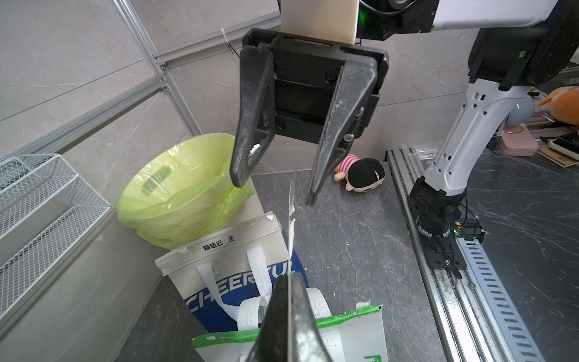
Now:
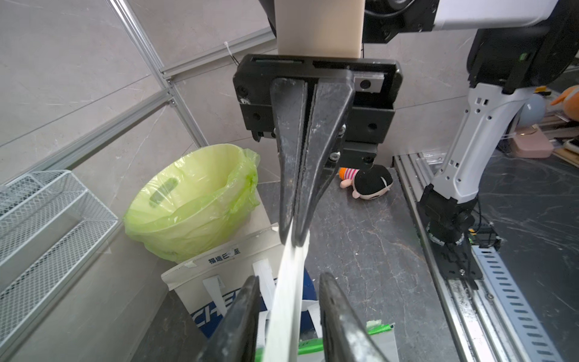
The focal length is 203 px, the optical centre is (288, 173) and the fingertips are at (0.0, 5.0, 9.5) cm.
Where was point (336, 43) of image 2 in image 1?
[333, 28]
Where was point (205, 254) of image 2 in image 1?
[200, 240]
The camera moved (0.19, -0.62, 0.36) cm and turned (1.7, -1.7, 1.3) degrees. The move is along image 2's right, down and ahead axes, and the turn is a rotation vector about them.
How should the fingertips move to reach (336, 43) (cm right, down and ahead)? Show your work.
Match in image 1: (333, 28)
Lens distortion: small
Without the rotation = (333, 28) rotated by (-1.7, 1.7, -1.3) degrees = (335, 35)
Shift in y = 35 − 43 = -8 px, too small to triangulate
Estimated depth ≈ 12.3 cm
Right of the camera ≈ 2.9 cm
Down from the camera ≈ -7.4 cm
From the fingertips = (right, down, depth) − fingertips = (2.9, -7.4, 12.3) − (0.0, 5.0, 9.5) = (2.9, -12.4, 2.8) cm
Is that point where the fingertips would close? no
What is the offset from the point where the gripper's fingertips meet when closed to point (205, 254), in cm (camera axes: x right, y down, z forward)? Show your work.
Match in image 1: (200, 240)
Lens distortion: small
Without the rotation = (200, 240) rotated by (-1.7, 1.7, -1.3) degrees = (208, 248)
Shift in y = 248 − 254 = -6 px, too small to triangulate
Estimated depth ≈ 31.6 cm
Right of the camera ≈ -13.0 cm
Down from the camera ≈ 11.8 cm
From the fingertips = (right, down, depth) − fingertips = (-13.0, 11.8, 31.6) − (0.0, 5.0, 9.5) = (-13.0, 6.8, 22.1) cm
Is that point where the fingertips would close? no
